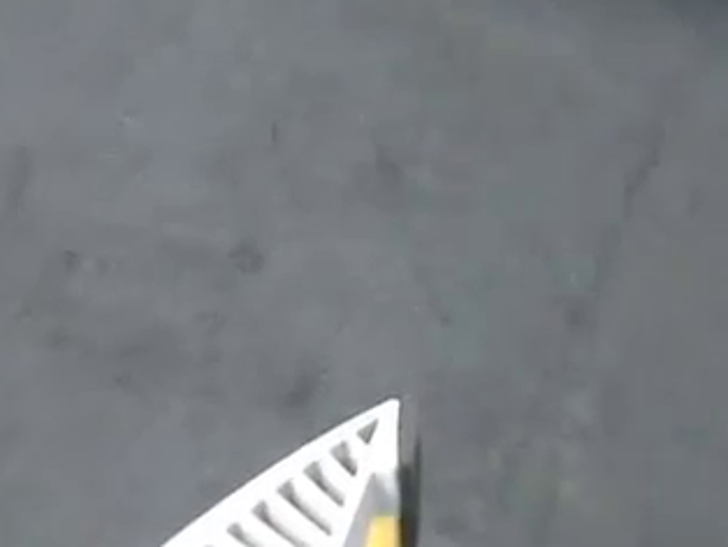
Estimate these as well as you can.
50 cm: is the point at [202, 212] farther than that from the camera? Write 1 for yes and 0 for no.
0
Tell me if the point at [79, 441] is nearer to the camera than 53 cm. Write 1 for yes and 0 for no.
1
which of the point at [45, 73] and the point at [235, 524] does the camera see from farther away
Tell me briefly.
The point at [45, 73] is further.
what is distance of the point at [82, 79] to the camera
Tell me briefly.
Estimated at 28.1 cm.
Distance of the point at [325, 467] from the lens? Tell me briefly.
I'd estimate 12.0 cm.
